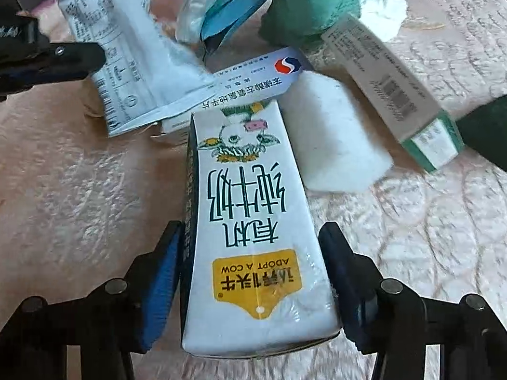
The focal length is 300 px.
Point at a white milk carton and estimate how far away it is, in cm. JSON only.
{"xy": [255, 220], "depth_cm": 10.3}
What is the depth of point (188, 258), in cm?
9.7
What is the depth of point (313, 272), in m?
0.086
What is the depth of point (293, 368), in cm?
10.4
